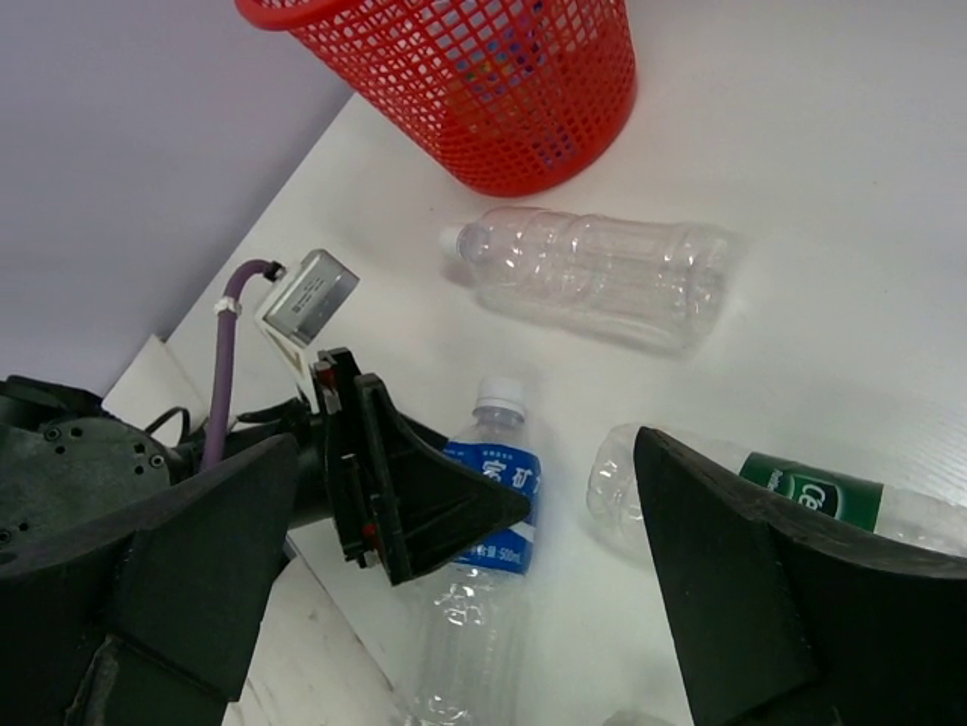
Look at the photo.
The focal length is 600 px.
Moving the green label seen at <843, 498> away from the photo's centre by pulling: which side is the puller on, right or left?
right
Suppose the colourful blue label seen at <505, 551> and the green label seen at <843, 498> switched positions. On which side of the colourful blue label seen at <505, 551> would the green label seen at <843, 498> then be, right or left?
left
